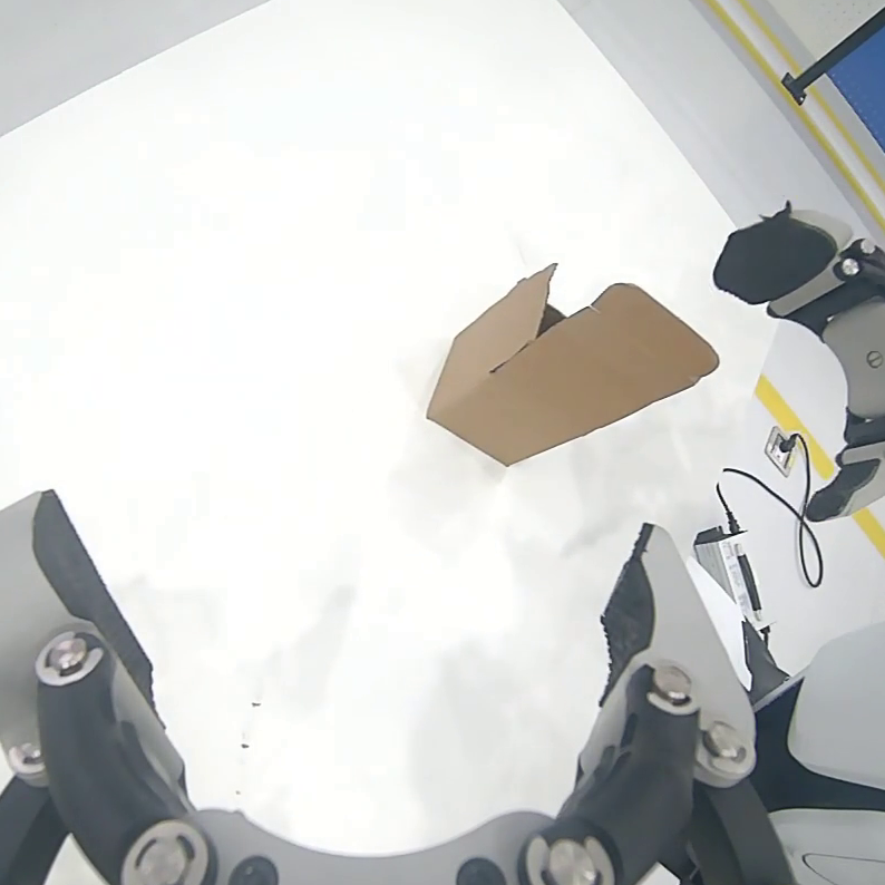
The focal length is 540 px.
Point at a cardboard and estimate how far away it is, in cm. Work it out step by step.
Location: (526, 381)
Endpoints: (522, 280), (593, 430)
Apparent size = √((593 − 522)² + (430 − 280)²) = 166 px
Actual size ≈ 10.8 cm
Distance from the camera = focal length × actual size / apparent size = 540 × 10.8 / 166 = 35.1 cm
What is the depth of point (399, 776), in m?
0.335
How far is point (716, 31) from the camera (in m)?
2.090
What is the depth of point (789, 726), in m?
0.517
